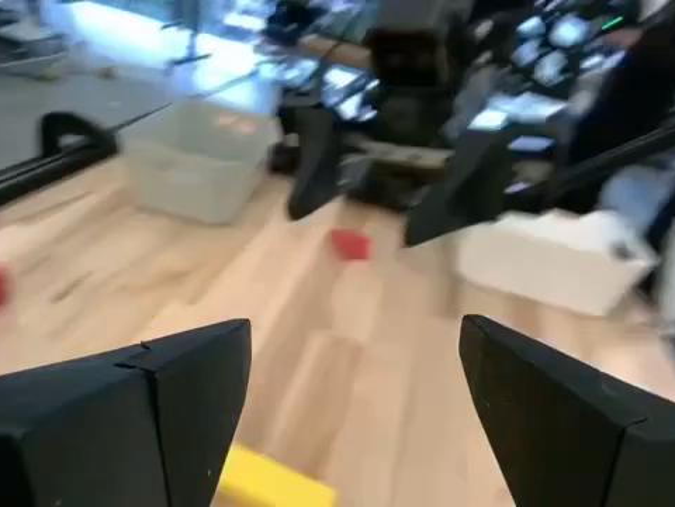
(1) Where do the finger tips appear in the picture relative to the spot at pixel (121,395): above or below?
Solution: above
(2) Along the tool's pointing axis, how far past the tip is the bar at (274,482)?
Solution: 117 mm
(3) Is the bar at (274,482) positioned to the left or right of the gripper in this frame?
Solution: left
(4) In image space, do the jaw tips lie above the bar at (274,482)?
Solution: yes
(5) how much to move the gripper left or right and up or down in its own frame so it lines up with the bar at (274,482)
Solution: left: 35 mm / down: 168 mm
